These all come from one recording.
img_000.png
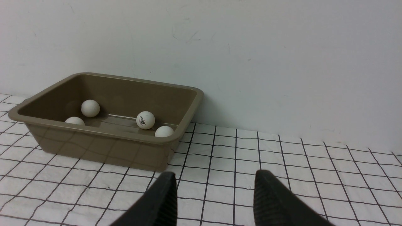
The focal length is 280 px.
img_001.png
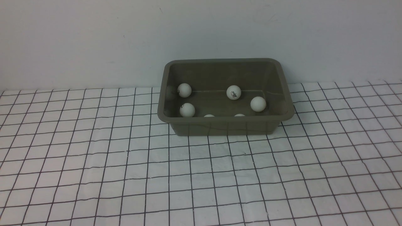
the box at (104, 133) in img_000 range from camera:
45.9 cm
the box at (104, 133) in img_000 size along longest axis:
30.9 cm
